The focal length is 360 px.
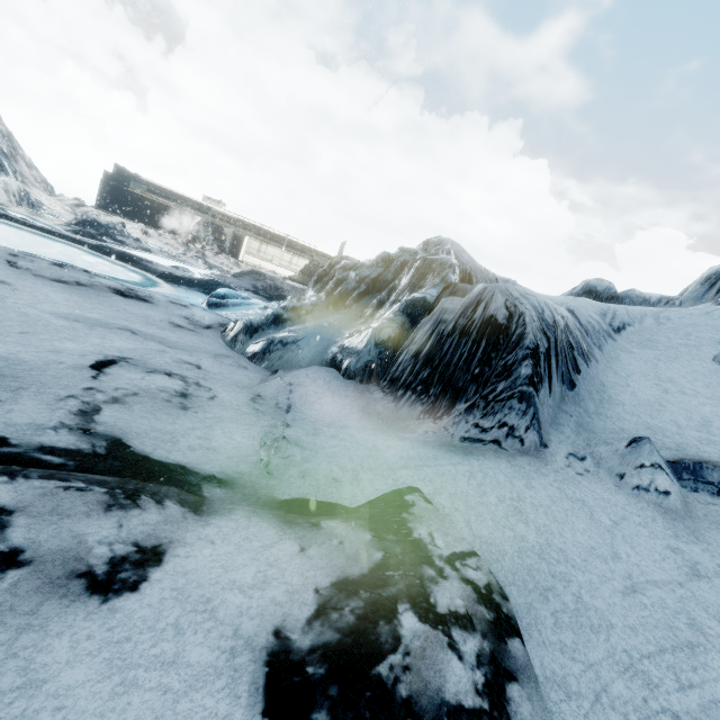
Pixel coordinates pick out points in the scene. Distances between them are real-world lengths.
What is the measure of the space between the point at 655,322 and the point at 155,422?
11889mm

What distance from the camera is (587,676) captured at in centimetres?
232

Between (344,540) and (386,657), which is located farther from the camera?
(344,540)

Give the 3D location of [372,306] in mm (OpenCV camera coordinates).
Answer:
(329, -1358, 9148)

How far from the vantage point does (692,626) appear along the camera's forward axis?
267 cm

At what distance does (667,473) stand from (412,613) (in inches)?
147

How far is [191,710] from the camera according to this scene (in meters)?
1.65

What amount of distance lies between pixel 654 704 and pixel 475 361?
3.98 metres

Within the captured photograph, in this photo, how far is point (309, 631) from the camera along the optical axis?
2133 mm

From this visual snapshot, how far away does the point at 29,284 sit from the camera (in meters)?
8.01

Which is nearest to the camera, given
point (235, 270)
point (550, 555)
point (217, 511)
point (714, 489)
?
point (217, 511)

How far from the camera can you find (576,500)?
3861 millimetres

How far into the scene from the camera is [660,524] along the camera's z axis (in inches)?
145

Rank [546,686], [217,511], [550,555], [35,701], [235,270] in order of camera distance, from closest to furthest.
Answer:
[35,701], [546,686], [217,511], [550,555], [235,270]

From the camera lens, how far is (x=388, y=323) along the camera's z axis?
746 centimetres

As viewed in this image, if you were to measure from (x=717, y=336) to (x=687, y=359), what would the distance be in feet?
6.02

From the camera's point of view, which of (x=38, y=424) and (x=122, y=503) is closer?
(x=122, y=503)

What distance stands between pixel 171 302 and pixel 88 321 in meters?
3.65

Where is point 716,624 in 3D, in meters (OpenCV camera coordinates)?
(2.65, 1.97, 2.68)

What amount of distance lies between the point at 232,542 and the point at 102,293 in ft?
30.2

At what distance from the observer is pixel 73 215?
93.5 feet

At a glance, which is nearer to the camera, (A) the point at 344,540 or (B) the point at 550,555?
(A) the point at 344,540

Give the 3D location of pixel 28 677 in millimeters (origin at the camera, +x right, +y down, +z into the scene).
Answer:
(-1409, 1352, 1531)
